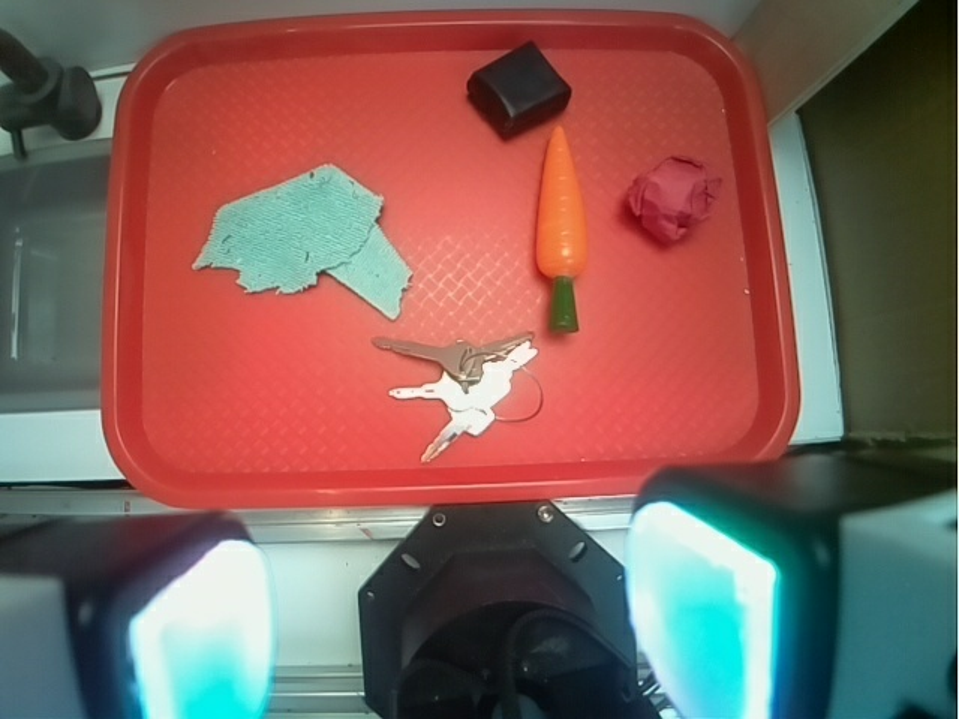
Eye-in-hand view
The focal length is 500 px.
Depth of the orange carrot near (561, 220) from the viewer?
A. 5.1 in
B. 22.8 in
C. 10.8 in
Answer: C.
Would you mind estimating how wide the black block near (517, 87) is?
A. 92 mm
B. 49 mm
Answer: B.
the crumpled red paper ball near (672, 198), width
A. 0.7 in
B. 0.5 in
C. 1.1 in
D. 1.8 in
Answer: D.
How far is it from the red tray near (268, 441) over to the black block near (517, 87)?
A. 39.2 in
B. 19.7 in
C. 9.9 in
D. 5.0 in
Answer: C.
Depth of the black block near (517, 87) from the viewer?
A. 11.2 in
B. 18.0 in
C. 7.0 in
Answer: A.
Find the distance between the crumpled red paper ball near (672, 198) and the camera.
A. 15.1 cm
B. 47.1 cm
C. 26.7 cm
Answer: C.
